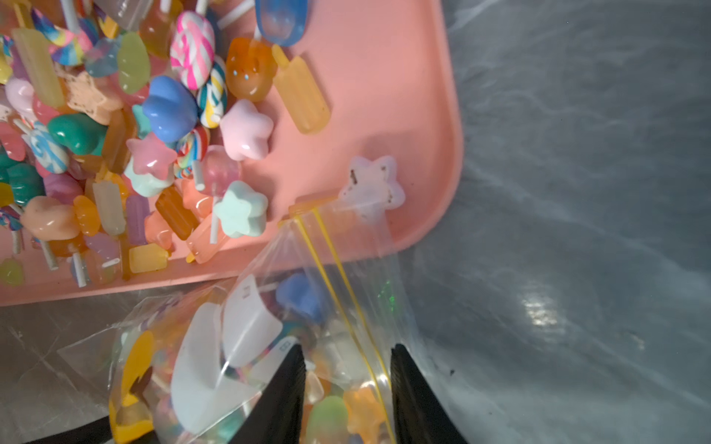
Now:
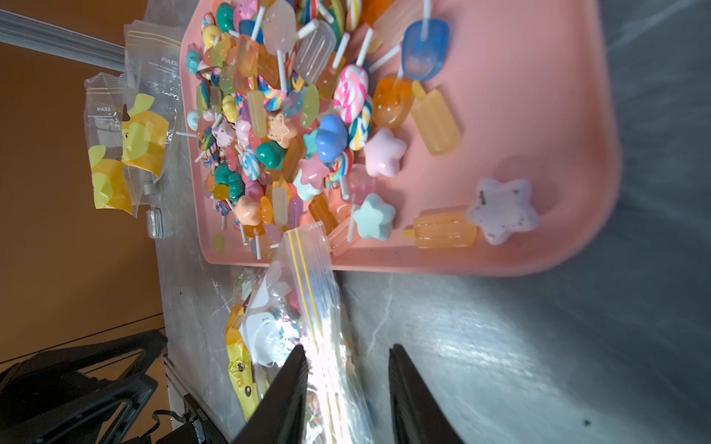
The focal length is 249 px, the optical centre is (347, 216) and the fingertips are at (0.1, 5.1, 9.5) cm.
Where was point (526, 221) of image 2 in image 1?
[394, 197]
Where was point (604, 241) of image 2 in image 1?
[453, 210]
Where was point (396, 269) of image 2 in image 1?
[273, 268]
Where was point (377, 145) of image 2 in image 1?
[236, 121]
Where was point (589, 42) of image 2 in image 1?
[433, 22]
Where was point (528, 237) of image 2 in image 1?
[398, 213]
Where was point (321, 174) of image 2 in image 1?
[165, 160]
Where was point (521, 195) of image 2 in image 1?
[388, 172]
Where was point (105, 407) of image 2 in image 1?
out of view
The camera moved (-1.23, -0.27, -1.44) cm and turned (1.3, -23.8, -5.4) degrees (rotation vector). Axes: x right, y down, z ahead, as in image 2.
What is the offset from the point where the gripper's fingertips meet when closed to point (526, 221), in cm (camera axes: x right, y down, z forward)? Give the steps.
In image 1: (394, 197)
Lens distortion: small, but non-square pixels can throw off triangulation
Estimated depth ≈ 8.5 cm
Right of the camera = (x - centre x) · depth / focal length = (526 - 347) · 8.5 / 249 = 6.1 cm
Down from the camera = (y - centre y) · depth / focal length = (221 - 216) · 8.5 / 249 = 0.2 cm
Offset = (right, down, depth) - fingertips = (6.1, 0.2, 8.5) - (0.1, 5.1, 9.5) = (6.0, -4.9, -1.0) cm
Between the fingers? no
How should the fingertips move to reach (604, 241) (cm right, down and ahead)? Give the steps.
In image 1: (453, 210)
Lens distortion: small, but non-square pixels can throw off triangulation
Estimated depth ≈ 8.5 cm
Right of the camera = (x - centre x) · depth / focal length = (604 - 347) · 8.5 / 249 = 8.8 cm
Down from the camera = (y - centre y) · depth / focal length = (241 - 216) · 8.5 / 249 = 0.9 cm
Offset = (right, down, depth) - fingertips = (8.8, 0.9, 8.5) - (0.1, 5.1, 9.5) = (8.7, -4.2, -1.0) cm
Between the fingers? no
